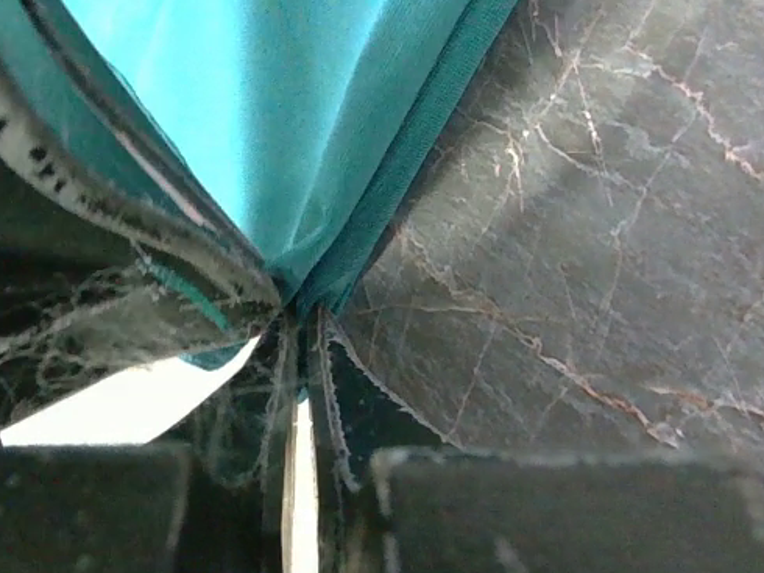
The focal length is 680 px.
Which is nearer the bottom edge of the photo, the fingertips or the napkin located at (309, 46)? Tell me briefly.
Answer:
The fingertips are nearer the bottom of the photo than the napkin located at (309, 46).
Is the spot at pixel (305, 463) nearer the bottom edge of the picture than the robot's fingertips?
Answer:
Yes.
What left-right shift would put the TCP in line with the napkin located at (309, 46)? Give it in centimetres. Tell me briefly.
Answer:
Should be 0.1 centimeters right.
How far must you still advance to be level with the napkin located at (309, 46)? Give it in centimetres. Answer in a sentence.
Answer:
I'd say 5.6 centimeters.
